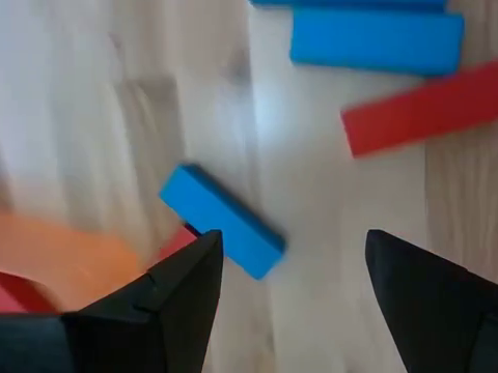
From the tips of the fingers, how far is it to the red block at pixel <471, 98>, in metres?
0.109 m.
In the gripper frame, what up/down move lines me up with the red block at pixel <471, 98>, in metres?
Up: 0.043 m.
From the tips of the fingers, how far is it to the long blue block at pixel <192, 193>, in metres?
0.090 m.
